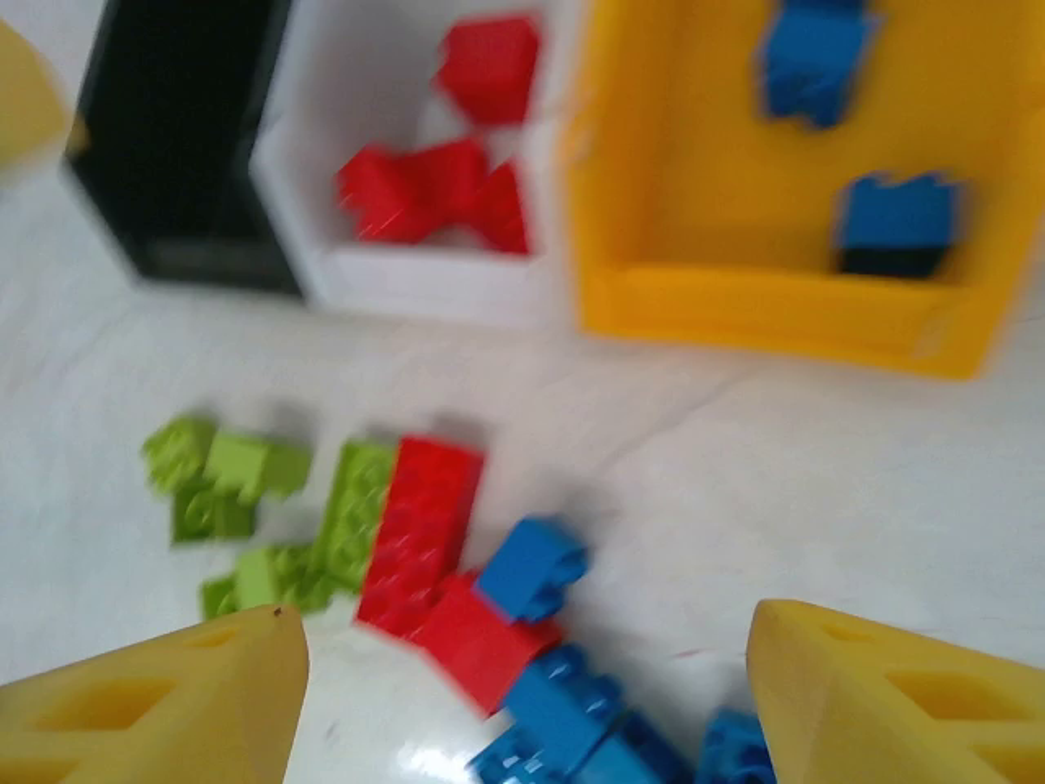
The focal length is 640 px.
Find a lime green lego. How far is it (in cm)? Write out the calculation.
Position in the image: (343, 547)
Edge pixels: (333, 580), (373, 443)
Apparent size = sqrt((373 - 333)^2 + (580 - 443)^2) = 143 px
Actual size ≈ 6.1 cm
Depth = focal length * actual size / apparent size = 640 * 6.1 / 143 = 27.3 cm
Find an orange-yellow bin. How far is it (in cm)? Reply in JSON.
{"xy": [706, 200], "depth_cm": 24.3}
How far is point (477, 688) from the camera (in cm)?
21.9
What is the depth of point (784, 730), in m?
0.082
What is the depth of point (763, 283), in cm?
18.9
